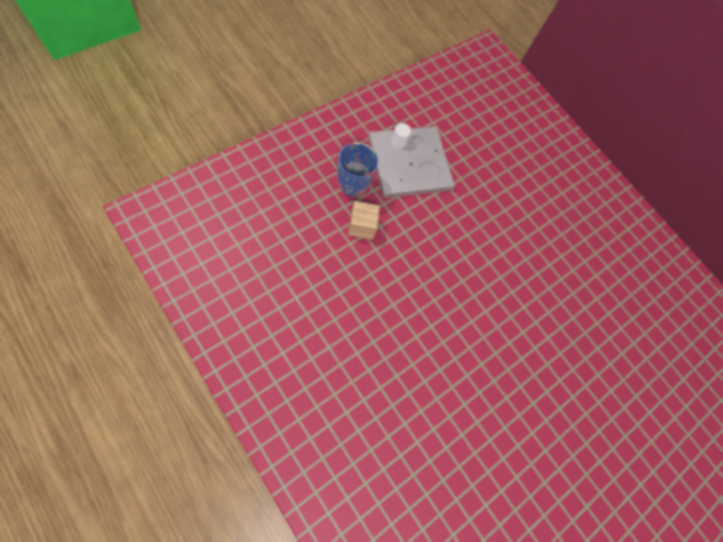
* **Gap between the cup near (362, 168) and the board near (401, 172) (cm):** 2.0 cm
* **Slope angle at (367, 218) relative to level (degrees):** 1°
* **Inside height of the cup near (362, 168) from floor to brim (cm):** 6.1 cm
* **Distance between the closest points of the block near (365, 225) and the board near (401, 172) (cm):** 3.4 cm
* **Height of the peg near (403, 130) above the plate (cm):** 2.7 cm
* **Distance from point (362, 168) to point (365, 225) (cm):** 9.7 cm
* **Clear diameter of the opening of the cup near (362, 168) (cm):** 5.0 cm
